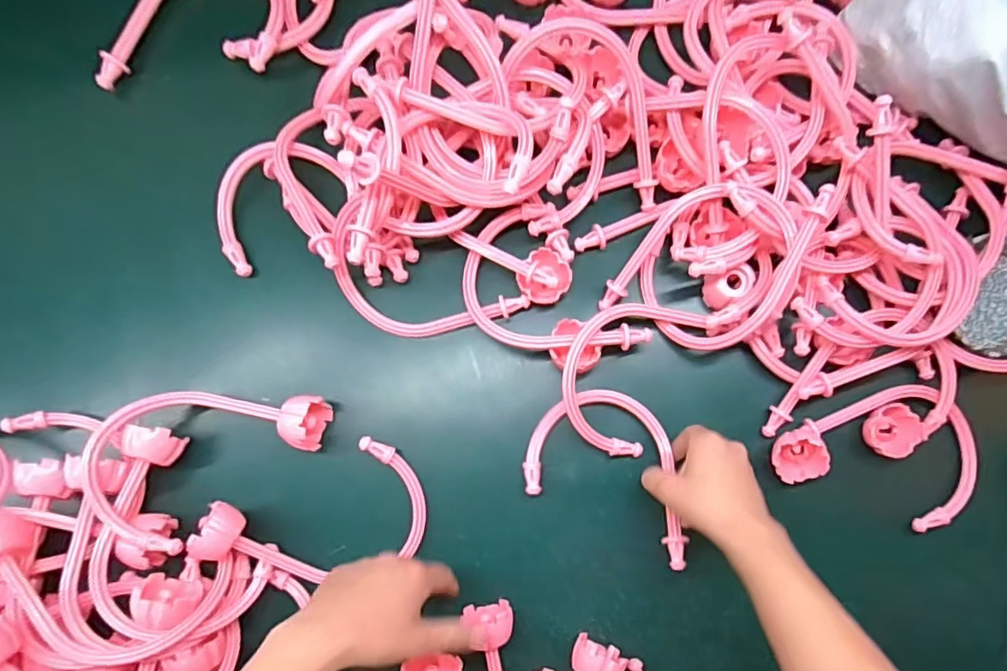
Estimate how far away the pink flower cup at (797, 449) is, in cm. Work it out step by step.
Edges: (774, 472), (827, 446)
Actual size: about 5.5 cm
Size in the image = sqrt((827 - 774)^2 + (472 - 446)^2) = 59 px
Focal length: about 580 px
Distance = focal length * actual size / size in the image = 580 * 5.5 / 59 = 54.1 cm
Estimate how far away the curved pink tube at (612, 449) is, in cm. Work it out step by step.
Edges: (524, 455), (688, 540)
Actual size: about 16.9 cm
Size in the image = sqrt((688 - 524)^2 + (540 - 455)^2) = 185 px
Distance = focal length * actual size / size in the image = 580 * 16.9 / 185 = 53.0 cm
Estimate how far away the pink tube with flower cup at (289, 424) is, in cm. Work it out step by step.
Edges: (108, 527), (323, 399)
Actual size: about 22.8 cm
Size in the image = sqrt((323 - 108)^2 + (527 - 399)^2) = 250 px
Distance = focal length * actual size / size in the image = 580 * 22.8 / 250 = 52.9 cm
